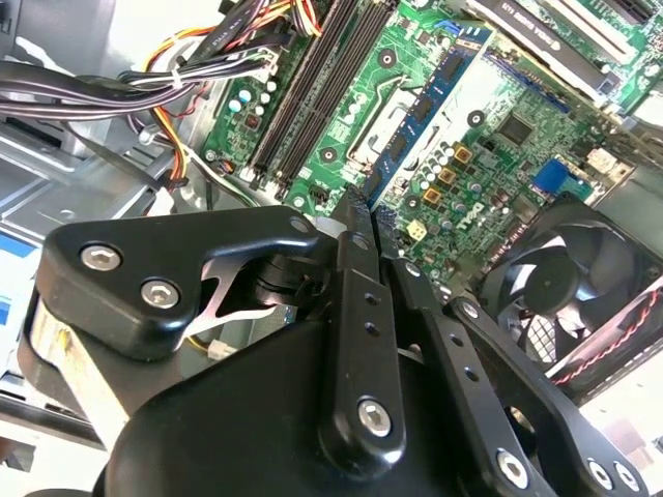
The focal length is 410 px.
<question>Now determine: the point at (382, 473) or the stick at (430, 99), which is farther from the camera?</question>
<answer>stick at (430, 99)</answer>
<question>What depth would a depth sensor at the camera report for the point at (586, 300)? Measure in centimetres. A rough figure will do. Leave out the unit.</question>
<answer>22</answer>
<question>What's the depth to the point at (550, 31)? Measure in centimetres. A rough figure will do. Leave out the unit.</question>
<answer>19</answer>
